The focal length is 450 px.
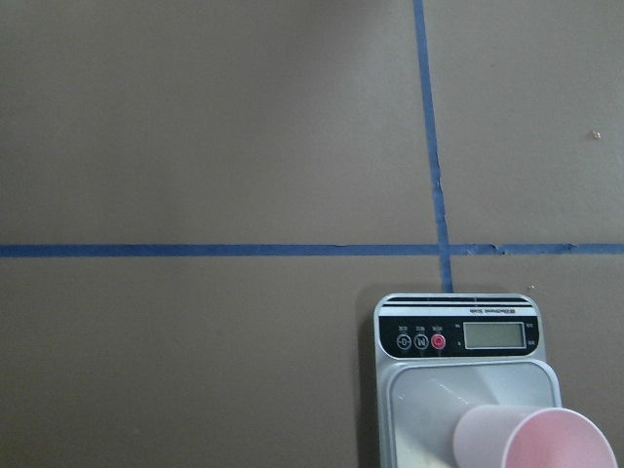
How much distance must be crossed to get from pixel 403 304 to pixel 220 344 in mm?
152

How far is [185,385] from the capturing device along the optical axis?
35.7cm

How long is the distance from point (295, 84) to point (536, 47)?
0.257m

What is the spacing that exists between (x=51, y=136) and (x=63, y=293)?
0.132 m

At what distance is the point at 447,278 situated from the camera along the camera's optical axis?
0.406 metres

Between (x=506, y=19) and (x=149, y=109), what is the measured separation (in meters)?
0.368

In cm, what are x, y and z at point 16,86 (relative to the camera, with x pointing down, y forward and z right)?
(-12.7, 38.0, -24.9)

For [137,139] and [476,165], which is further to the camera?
[476,165]

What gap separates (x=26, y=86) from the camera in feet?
1.251

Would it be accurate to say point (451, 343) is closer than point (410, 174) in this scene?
Yes

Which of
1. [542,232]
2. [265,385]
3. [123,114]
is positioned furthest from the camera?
[542,232]

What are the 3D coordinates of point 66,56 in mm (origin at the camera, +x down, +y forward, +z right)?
(-156, 391, -213)

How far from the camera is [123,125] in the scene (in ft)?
1.272

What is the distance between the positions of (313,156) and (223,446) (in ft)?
0.825

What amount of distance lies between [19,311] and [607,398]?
0.504 metres

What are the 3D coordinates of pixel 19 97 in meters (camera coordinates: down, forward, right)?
(-0.116, 0.379, -0.245)

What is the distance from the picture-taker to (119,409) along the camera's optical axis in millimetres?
347

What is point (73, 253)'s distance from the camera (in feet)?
1.189

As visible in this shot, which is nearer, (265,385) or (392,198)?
(265,385)

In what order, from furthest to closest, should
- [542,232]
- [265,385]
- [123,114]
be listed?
[542,232], [123,114], [265,385]

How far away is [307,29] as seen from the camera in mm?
431

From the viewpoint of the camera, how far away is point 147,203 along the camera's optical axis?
14.91 inches

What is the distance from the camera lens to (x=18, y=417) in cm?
33.5
